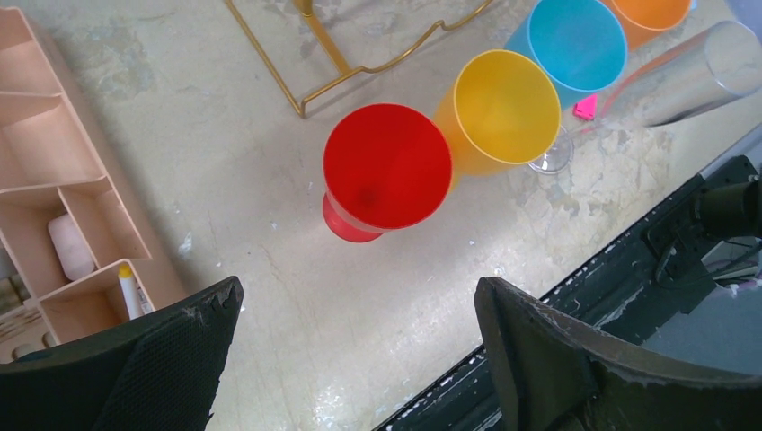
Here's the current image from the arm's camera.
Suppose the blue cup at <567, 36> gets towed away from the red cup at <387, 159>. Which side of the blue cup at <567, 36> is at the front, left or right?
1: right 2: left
1
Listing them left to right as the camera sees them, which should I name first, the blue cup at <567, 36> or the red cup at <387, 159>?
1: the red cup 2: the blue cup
1
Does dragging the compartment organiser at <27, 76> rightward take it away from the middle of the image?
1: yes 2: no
2
